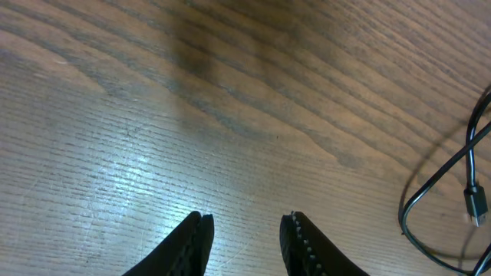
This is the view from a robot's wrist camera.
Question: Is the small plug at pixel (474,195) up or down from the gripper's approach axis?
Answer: down

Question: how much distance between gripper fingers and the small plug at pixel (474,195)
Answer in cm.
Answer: 24.3

